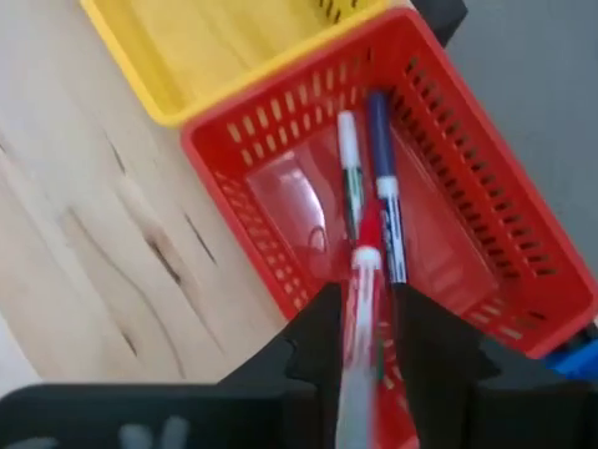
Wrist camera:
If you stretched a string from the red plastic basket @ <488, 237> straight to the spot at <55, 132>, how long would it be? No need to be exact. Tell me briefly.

Best guess: 234 millimetres.

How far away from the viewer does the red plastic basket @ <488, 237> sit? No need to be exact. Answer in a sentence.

The depth is 204 millimetres.

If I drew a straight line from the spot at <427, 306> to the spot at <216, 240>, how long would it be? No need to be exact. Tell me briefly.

About 148 millimetres, straight-line.

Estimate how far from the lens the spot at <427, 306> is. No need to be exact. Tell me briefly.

Somewhere near 86 millimetres.

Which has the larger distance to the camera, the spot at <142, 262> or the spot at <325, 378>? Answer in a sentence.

The spot at <142, 262> is further.

